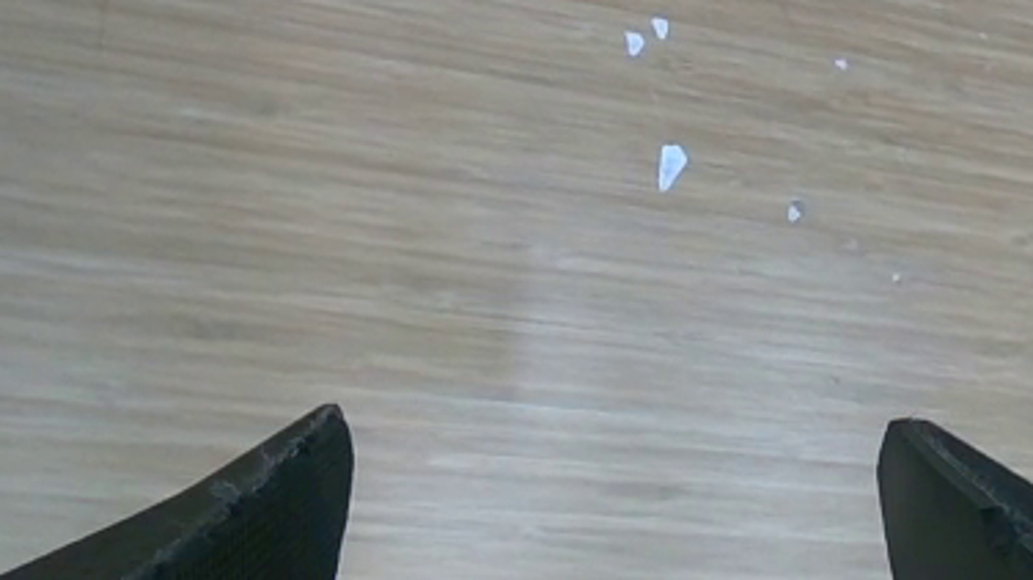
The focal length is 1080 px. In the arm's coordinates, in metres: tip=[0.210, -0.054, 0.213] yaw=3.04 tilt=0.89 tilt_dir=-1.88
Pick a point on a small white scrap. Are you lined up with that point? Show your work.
Small white scrap: pixel (674, 155)
Spot straight below the gripper: (466, 354)
Error right in the picture ≈ 0.068 m
Error up in the picture ≈ 0.065 m
Picture right, in the arm's axes = (cos(yaw), sin(yaw)) = (cos(3.04), sin(3.04)) = (-0.995, 0.101)
Picture up, in the arm's axes = (-sin(yaw), cos(yaw)) = (-0.101, -0.995)
Move = error right · picture right + error up · picture up = 0.068 · (-0.995, 0.101) + 0.065 · (-0.101, -0.995) = (-0.074, -0.058) m
New position = tip + move = (0.210, -0.054) + (-0.074, -0.058) = (0.136, -0.112) m
Length of the move = √((-0.074)² + (-0.058)²) = 0.094 m
Lined up (within 0.02 m)? 0.094 ≥ 0.02, so no
